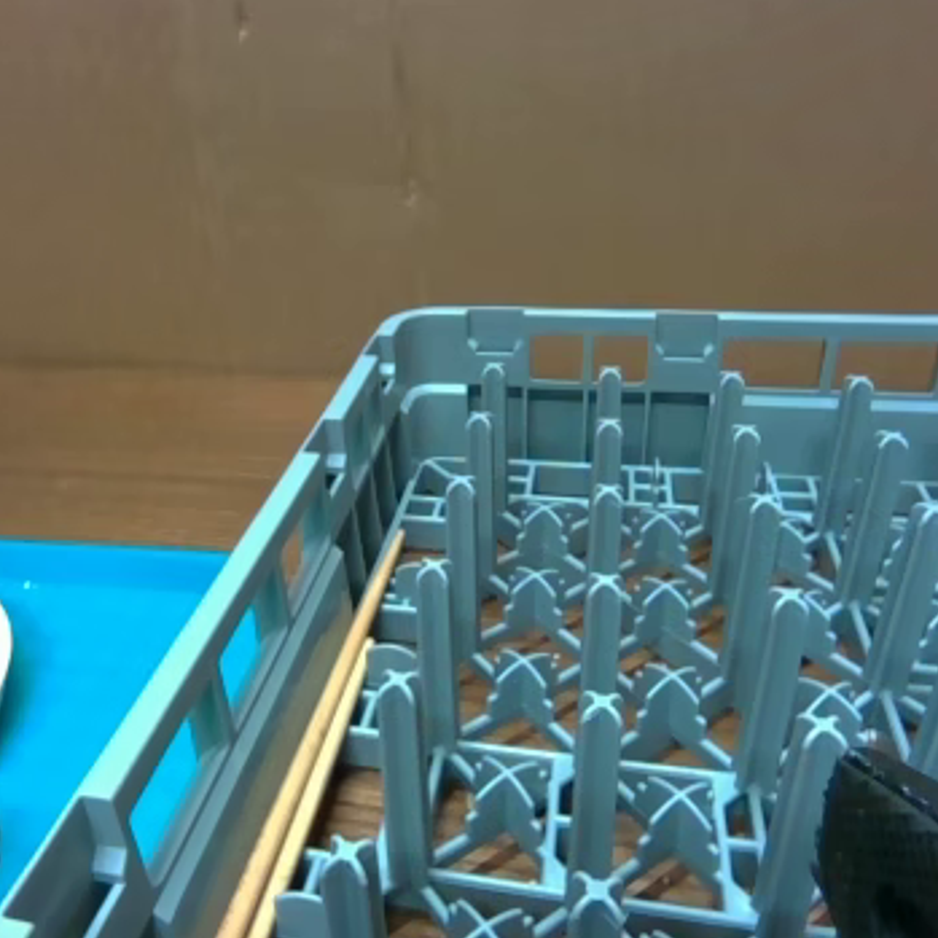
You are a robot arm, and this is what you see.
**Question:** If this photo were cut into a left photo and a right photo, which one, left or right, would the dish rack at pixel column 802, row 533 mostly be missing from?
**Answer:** left

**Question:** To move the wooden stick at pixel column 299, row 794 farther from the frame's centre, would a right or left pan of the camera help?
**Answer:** right

